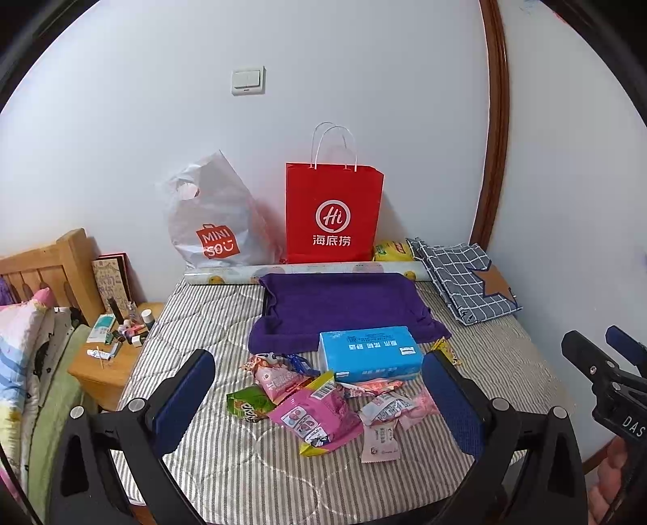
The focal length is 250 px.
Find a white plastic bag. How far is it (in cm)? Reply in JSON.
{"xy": [210, 226], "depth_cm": 52.1}
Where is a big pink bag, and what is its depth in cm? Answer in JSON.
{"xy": [320, 418], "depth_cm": 26.4}
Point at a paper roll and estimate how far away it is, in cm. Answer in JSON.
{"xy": [307, 271], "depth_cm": 58.8}
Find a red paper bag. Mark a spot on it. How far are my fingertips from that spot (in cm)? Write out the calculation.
Where the fingertips would meet: pixel (318, 345), depth ≈ 13.1 cm
Red paper bag: pixel (334, 214), depth ≈ 58.4 cm
Forward = object depth - fingertip depth = 58.4 - 13.1 = 45.3 cm
Right of the fingertips ≈ 3.6 cm
Down from the fingertips ≈ -19.5 cm
Distance = √(forward² + right² + down²) = √(45.3² + 3.6² + (-19.5)²) = 49.4 cm
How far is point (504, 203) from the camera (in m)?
0.64
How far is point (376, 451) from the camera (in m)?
0.26
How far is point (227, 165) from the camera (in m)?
0.48
